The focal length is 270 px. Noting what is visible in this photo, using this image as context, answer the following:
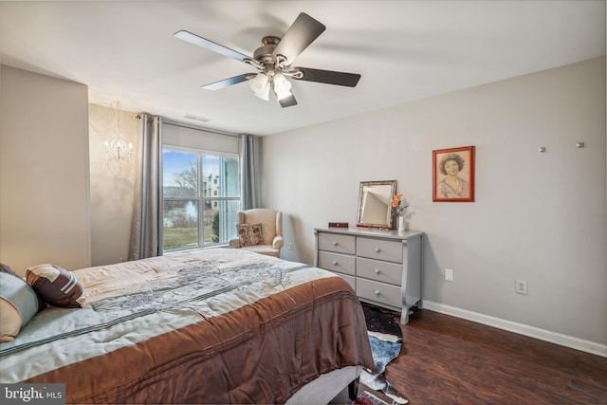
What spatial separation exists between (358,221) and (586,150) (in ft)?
7.51

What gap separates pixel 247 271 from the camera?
6.24 feet

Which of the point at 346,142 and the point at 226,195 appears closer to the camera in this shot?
the point at 346,142

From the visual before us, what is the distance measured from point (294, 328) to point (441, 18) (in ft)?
6.95

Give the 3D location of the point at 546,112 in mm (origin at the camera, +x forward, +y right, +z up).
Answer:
(2455, 2236, 828)

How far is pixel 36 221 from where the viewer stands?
247 centimetres

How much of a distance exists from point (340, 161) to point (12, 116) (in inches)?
139

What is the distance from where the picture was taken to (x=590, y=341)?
2.26 meters

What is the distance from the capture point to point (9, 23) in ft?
5.88

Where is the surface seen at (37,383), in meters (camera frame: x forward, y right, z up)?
(0.81, -0.81, -0.55)

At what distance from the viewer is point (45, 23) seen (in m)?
1.78

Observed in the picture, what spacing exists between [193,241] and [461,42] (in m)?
4.28

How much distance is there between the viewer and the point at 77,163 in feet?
8.84

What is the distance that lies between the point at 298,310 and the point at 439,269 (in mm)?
2267

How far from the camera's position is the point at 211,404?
1012 mm

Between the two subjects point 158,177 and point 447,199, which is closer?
point 447,199

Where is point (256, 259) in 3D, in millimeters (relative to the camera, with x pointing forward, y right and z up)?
(2271, -399, -484)

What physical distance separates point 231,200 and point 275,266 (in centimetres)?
315

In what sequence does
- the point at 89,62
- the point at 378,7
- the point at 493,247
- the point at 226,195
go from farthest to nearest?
the point at 226,195, the point at 493,247, the point at 89,62, the point at 378,7

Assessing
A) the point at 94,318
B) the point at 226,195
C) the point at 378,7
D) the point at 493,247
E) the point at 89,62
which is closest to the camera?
the point at 94,318

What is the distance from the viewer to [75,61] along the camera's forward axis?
7.40ft

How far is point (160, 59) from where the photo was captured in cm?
224

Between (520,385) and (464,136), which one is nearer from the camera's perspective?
(520,385)
